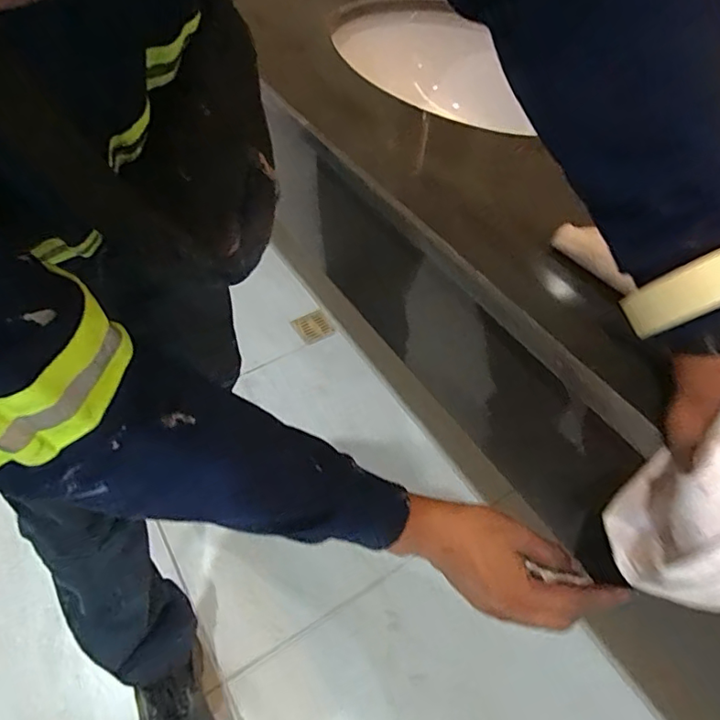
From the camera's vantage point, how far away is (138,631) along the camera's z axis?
2.429 ft

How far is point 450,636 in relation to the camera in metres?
0.948

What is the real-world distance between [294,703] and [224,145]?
3.016 feet

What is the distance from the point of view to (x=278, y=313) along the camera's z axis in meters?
1.538

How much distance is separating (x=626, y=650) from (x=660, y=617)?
8.9 cm

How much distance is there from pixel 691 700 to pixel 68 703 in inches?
42.73

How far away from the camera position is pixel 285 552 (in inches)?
39.71

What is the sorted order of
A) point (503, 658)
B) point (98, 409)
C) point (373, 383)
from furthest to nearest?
1. point (373, 383)
2. point (503, 658)
3. point (98, 409)

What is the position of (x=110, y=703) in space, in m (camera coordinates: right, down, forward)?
(-0.442, 0.607, 0.936)

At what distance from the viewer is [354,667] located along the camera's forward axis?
0.953 m

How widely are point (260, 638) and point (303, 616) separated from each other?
93 millimetres

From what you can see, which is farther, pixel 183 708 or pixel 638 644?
pixel 638 644

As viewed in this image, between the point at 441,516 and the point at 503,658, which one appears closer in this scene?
the point at 441,516

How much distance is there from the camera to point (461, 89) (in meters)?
0.853

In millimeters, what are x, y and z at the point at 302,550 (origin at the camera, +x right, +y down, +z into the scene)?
(-110, 366, 1017)

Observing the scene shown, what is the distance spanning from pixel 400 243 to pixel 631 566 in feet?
2.548

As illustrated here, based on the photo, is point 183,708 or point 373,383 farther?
point 373,383

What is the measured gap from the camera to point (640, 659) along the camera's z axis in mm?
963

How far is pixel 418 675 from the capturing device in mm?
930

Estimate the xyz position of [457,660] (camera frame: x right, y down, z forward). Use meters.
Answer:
(0.170, 0.526, 0.923)

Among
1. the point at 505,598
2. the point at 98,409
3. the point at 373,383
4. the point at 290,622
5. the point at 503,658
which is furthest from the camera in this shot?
the point at 373,383

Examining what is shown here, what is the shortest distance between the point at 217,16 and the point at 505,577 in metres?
0.471

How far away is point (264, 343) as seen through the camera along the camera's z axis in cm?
150.6
